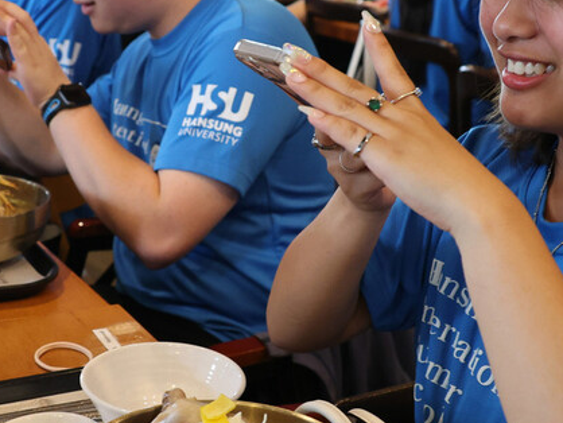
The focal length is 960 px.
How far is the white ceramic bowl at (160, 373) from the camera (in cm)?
118.6
